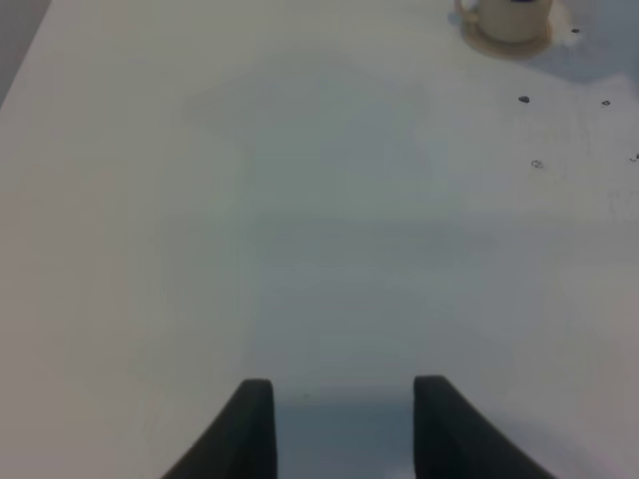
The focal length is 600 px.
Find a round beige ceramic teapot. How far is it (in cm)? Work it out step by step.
Pixel: (509, 20)
Edges: (468, 21), (546, 21)
Apparent size = 546 − 468 = 78 px
Real size ≈ 6.0 cm
Distance = focal length × real size / apparent size = 600 × 6.0 / 78 = 46.2 cm
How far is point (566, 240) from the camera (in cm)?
39.6
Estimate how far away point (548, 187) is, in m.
0.420
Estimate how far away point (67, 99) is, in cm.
46.9
